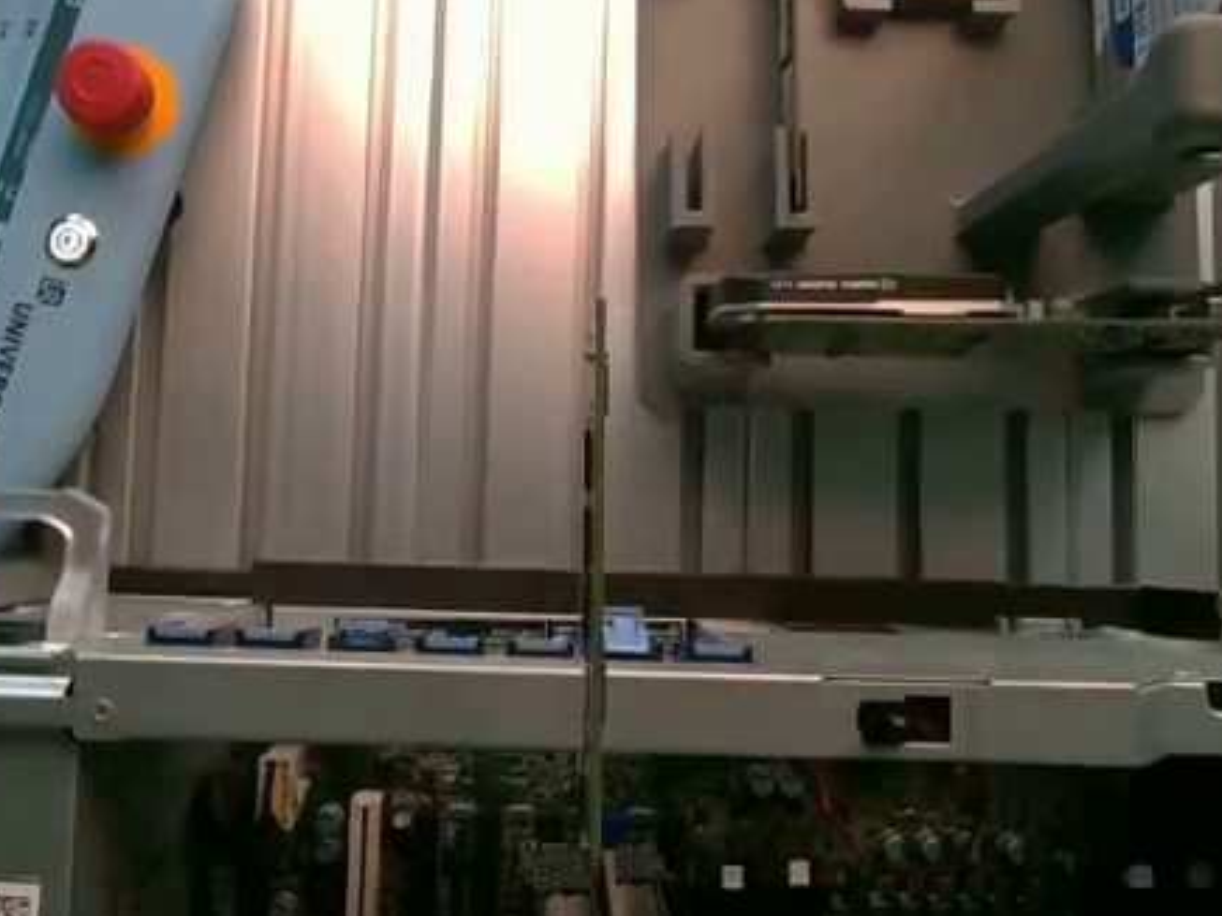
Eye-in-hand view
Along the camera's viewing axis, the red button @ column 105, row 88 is 35 centimeters out.
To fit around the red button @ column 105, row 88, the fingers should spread 3 centimeters.
